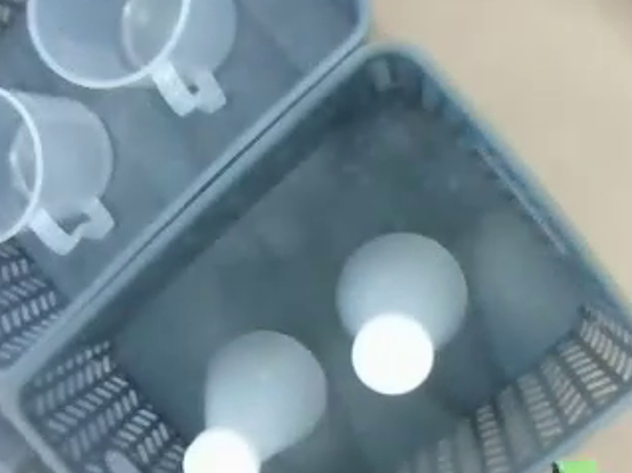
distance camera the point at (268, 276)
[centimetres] 48.2
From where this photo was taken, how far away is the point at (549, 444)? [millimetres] 356
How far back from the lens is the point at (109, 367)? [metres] 0.487
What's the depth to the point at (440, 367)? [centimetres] 47.3
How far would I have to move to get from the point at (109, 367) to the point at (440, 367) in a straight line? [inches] 9.0
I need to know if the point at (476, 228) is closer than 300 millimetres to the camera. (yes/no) No
